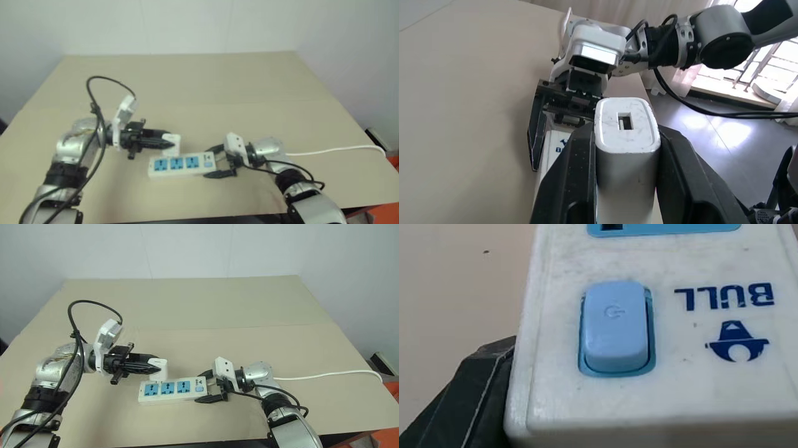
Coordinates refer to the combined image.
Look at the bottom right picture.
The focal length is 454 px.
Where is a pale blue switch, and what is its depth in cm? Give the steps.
Pixel: (613, 329)
Edges: (580, 328), (651, 328)
Apparent size = 651 − 580 = 71 px
Real size ≈ 1.1 cm
Depth = focal length × real size / apparent size = 454 × 1.1 / 71 = 7.0 cm
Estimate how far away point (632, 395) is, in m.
0.068
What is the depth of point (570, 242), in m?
0.091
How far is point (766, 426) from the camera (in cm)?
6.6
